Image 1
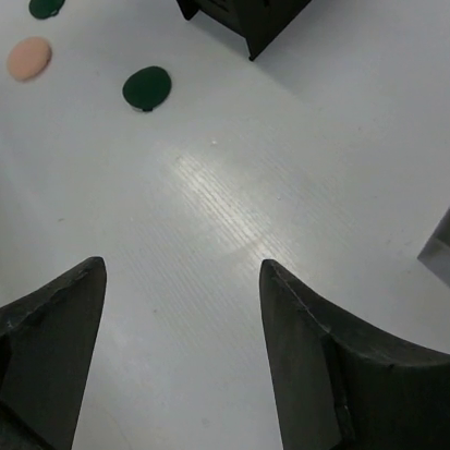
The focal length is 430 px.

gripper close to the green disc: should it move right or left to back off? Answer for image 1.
Right.
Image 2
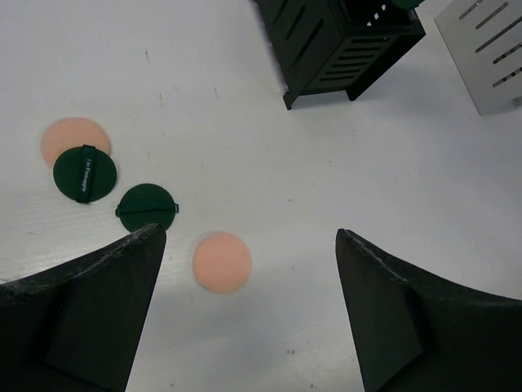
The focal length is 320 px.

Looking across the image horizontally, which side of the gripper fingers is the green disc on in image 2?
Left.
